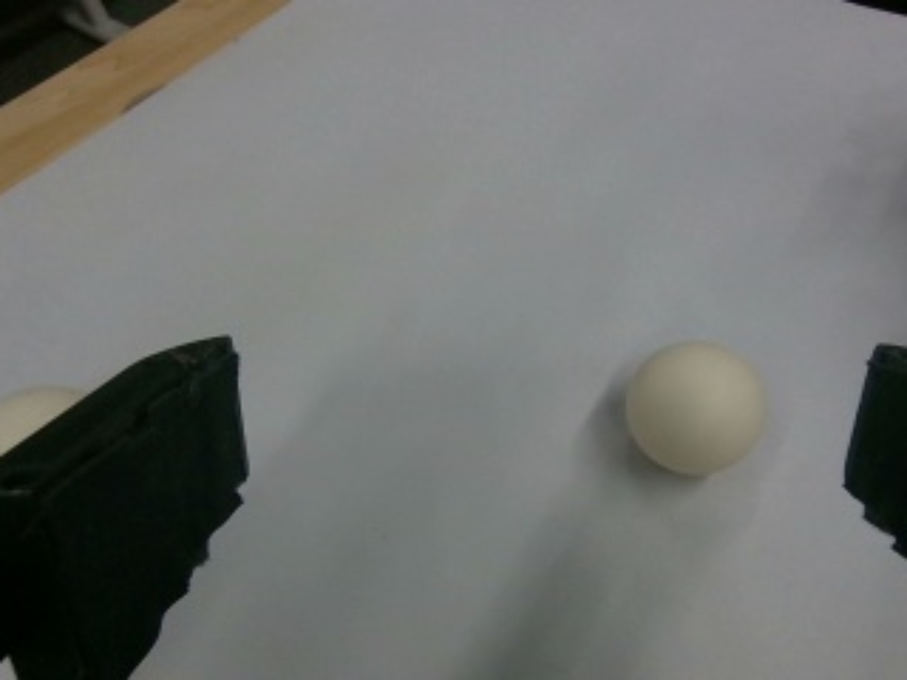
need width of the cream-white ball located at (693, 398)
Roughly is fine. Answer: The width of the cream-white ball located at (693, 398) is 4 centimetres.
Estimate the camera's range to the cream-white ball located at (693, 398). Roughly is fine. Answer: Measured from the camera, the cream-white ball located at (693, 398) is 17 centimetres away.
